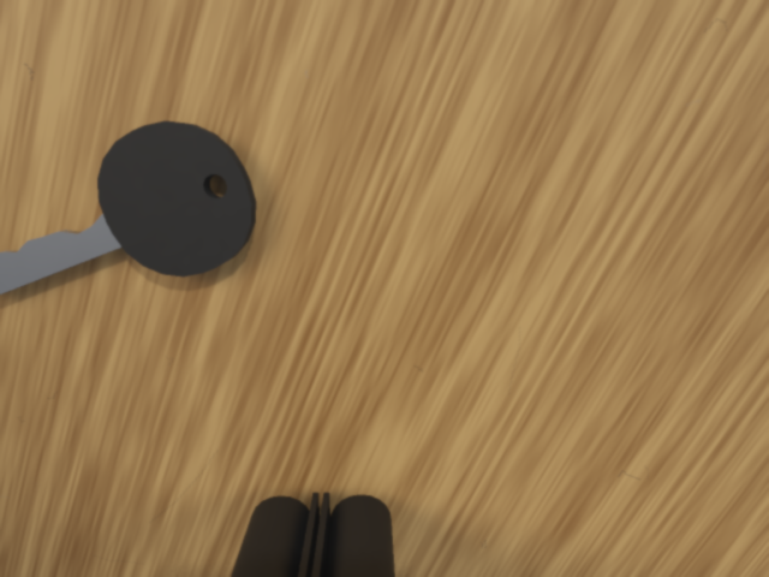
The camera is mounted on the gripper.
wrist frame vert delta from the gripper's centerline to the key (centimetres): up: 7.0
the key horizontal offset from tool tip (centimetres): left: 2.6
